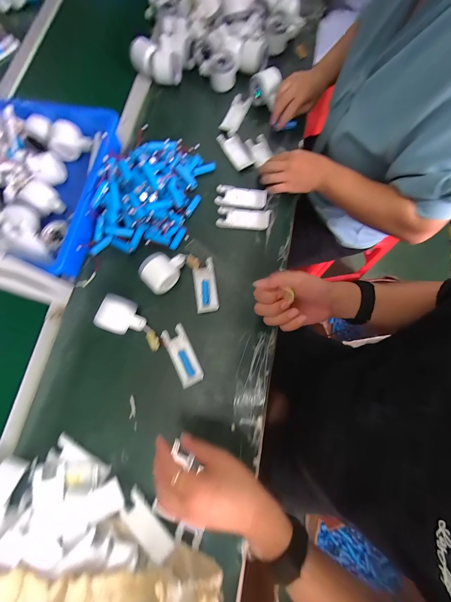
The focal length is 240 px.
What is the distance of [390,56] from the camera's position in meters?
0.394

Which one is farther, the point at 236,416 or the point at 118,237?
the point at 118,237

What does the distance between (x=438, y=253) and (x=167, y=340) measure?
1790 millimetres

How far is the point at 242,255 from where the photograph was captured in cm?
47.9

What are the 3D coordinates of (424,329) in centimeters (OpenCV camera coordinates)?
(28.6, 4.1, 34.1)

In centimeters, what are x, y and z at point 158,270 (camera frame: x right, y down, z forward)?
(-12.3, -5.7, 43.9)

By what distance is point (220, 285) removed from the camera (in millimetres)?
470

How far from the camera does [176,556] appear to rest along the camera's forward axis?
1.159 feet

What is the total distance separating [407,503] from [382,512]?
0.050 metres

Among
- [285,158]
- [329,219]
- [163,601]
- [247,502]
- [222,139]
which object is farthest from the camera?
[329,219]

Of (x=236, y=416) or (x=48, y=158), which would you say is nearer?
(x=236, y=416)

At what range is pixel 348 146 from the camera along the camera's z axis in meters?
0.485

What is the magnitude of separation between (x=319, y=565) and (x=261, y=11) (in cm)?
116.4

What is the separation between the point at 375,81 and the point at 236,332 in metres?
0.491

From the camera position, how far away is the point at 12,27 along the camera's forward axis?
0.787 metres

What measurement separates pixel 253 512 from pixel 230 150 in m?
0.652

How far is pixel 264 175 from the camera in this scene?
0.502m

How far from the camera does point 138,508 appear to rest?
1.227 feet

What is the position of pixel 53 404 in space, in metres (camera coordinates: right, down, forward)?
(-0.308, 0.184, 0.426)

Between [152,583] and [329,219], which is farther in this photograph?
[329,219]

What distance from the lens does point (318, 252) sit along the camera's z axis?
756mm

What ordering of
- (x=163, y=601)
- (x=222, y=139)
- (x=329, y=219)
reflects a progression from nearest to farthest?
(x=163, y=601) → (x=222, y=139) → (x=329, y=219)

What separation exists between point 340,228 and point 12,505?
2.928ft
